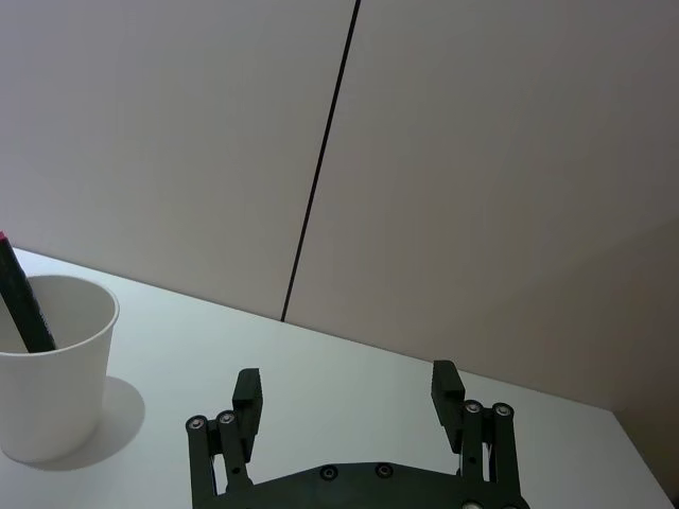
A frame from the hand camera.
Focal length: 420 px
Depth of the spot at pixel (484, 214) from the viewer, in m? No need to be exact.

The spot at pixel (484, 214) is at a depth of 0.43 m.

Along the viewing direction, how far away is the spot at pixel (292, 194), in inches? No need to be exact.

The distance from the camera to the spot at pixel (292, 194) is 18 in.

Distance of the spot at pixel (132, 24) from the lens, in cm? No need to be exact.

The spot at pixel (132, 24) lies at roughly 39 cm from the camera.

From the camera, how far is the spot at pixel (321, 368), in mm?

The spot at pixel (321, 368) has a depth from the camera of 465 mm.

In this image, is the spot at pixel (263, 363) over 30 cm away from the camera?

Yes

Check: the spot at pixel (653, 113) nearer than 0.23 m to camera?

No

